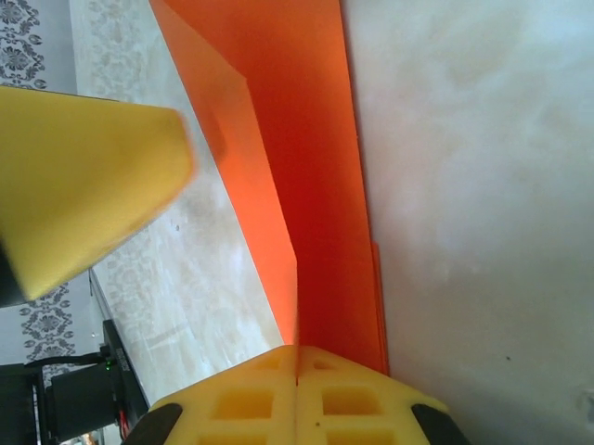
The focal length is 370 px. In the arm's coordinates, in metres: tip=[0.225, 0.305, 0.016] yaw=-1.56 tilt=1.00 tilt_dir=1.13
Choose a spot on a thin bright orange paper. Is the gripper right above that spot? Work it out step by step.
Thin bright orange paper: at (285, 147)
Spot straight below the gripper: (328, 354)
Offset right in the picture ~ -0.006 m
Offset up in the picture ~ 0.056 m
Picture right, in the arm's axes = (cos(yaw), sin(yaw)) = (cos(-1.56), sin(-1.56)) = (0.011, -1.000)
Picture up, in the arm's axes = (-sin(yaw), cos(yaw)) = (1.000, 0.011)
Move = offset right * picture right + offset up * picture up = -0.006 * (0.011, -1.000) + 0.056 * (1.000, 0.011) = (0.056, 0.007) m
Target = tip + move = (0.225, 0.305) + (0.056, 0.007) = (0.281, 0.312) m
Length of the move = sqrt(0.056**2 + 0.007**2) = 0.056 m
Lined up (within 0.02 m)? 0.056 >= 0.02, so no
